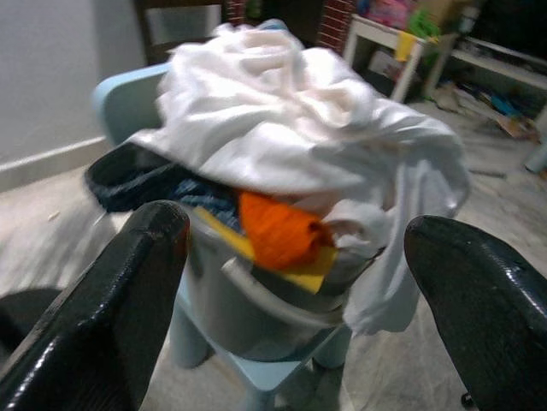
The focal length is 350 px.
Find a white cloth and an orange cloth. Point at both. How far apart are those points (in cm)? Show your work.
White cloth: pixel (265, 115), depth ~ 30.2 cm
Orange cloth: pixel (285, 235), depth ~ 28.2 cm
Difference in the image plane ~ 10.4 cm
Depth difference = 30.2 - 28.2 = 2.0 cm
Distance = sqrt(difference in the image plane**2 + depth difference**2) = sqrt(10.4**2 + 2.0**2) = 10.6 cm
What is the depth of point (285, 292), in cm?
33.3
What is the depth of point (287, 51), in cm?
33.7
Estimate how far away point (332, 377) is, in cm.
84.6
